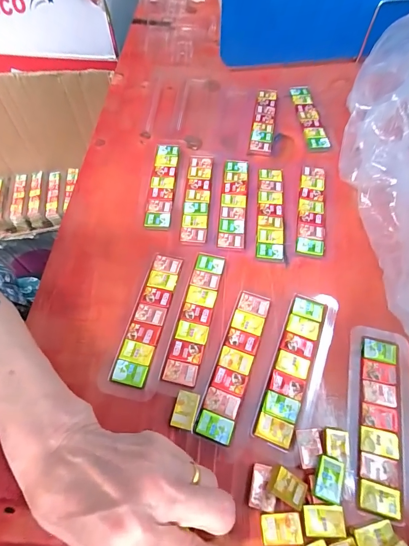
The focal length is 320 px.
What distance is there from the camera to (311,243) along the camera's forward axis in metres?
0.314

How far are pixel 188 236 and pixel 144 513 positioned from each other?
8.80 inches

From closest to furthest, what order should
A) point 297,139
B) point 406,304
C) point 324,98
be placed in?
point 406,304 < point 297,139 < point 324,98

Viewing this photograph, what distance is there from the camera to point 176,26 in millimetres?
571

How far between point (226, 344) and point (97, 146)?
295 mm

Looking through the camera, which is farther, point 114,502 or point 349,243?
point 349,243

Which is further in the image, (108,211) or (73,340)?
(108,211)

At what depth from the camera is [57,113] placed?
25.57 inches

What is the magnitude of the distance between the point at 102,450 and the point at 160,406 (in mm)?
56

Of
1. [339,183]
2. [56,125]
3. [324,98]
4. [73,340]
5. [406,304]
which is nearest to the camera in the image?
[406,304]

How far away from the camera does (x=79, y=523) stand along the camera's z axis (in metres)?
0.168

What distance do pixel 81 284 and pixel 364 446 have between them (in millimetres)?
266

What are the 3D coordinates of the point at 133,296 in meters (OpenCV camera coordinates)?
(-0.063, 0.021, 0.287)

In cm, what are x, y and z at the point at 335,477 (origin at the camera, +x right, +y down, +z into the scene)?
(8.6, 13.4, 21.1)

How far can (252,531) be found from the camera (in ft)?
0.685

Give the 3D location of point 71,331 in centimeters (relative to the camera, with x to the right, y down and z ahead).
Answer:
(-11.4, 5.0, 27.5)

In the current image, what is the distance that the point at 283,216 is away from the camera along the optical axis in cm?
33.8

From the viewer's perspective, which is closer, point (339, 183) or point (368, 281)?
point (368, 281)

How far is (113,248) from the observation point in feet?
1.039

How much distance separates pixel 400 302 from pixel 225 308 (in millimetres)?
131

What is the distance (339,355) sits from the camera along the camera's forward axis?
0.261m

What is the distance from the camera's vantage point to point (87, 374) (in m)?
0.255

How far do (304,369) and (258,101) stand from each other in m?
0.356
